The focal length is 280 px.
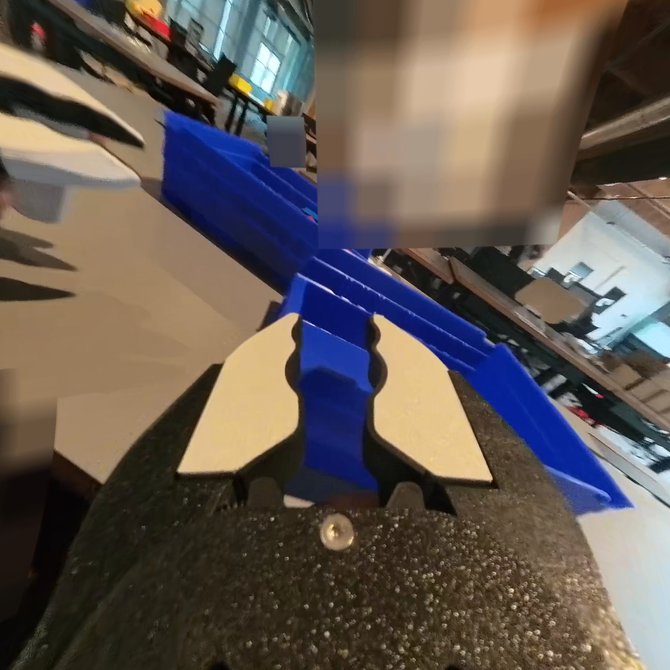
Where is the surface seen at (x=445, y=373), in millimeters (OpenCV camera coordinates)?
(35, 12, 90)

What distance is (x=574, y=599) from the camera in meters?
0.04

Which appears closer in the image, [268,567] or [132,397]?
[268,567]

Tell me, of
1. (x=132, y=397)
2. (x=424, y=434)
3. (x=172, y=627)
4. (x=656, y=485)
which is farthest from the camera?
(x=656, y=485)

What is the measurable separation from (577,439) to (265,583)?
12.57 inches

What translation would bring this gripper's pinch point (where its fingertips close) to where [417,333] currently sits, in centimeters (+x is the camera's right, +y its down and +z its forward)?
(11.0, 0.8, 23.0)

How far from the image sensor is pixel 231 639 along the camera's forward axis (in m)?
0.04

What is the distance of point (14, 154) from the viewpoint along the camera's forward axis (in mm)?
135

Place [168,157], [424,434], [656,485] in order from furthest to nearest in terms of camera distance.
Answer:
[656,485]
[168,157]
[424,434]

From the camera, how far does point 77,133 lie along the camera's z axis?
0.590ft

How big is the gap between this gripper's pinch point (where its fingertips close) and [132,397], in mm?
146

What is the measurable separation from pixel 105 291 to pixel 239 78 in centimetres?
515.1

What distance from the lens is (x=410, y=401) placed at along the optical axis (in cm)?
7.9

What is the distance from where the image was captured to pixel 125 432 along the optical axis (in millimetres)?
166

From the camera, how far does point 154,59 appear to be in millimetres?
2085

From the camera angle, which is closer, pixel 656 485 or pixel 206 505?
pixel 206 505

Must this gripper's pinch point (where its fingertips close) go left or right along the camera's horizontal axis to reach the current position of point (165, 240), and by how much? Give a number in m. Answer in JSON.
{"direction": "left", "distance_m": 0.198}

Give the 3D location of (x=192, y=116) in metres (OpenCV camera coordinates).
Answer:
(-1.269, -1.944, 2.503)

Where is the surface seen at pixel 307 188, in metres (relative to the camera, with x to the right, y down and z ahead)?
(-0.051, -0.275, 0.526)

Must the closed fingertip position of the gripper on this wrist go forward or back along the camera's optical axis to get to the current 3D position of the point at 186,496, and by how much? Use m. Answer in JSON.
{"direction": "back", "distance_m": 0.086}

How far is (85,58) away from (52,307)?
516.6cm

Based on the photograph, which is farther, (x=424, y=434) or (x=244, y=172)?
(x=244, y=172)

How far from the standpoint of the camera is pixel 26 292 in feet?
0.65

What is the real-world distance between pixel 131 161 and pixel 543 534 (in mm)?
597

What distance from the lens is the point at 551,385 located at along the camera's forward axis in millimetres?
3570

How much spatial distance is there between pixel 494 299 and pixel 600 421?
1472mm

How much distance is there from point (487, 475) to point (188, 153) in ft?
1.48
